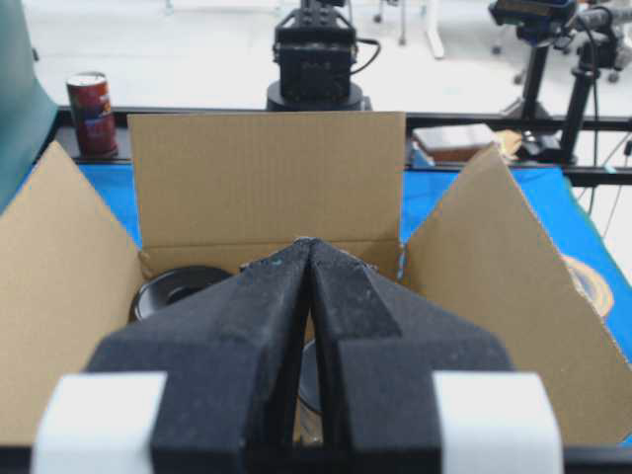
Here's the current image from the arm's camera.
spatial distance point (255, 141) to point (424, 206) (cm) ... 24.3
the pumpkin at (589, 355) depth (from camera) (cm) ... not in the image
the box at (266, 178) distance from point (78, 452) (cm) ... 39.7
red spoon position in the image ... not in view
